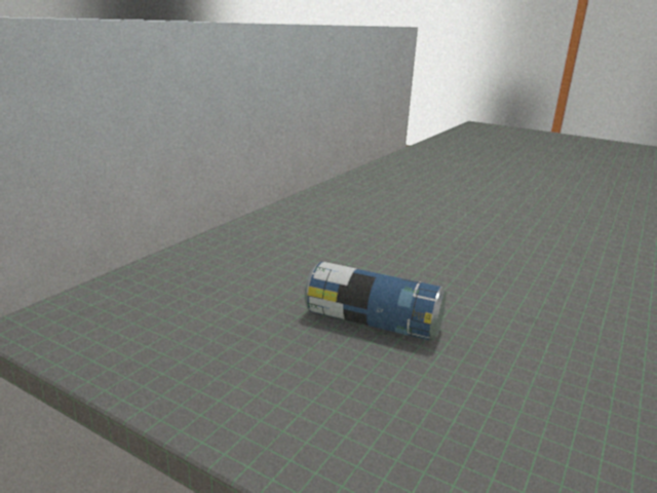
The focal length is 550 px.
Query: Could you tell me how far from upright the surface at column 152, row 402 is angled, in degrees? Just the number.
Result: 90
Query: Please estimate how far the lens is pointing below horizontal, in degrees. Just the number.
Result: 23
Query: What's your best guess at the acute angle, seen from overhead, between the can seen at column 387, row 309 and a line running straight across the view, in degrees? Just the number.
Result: 22
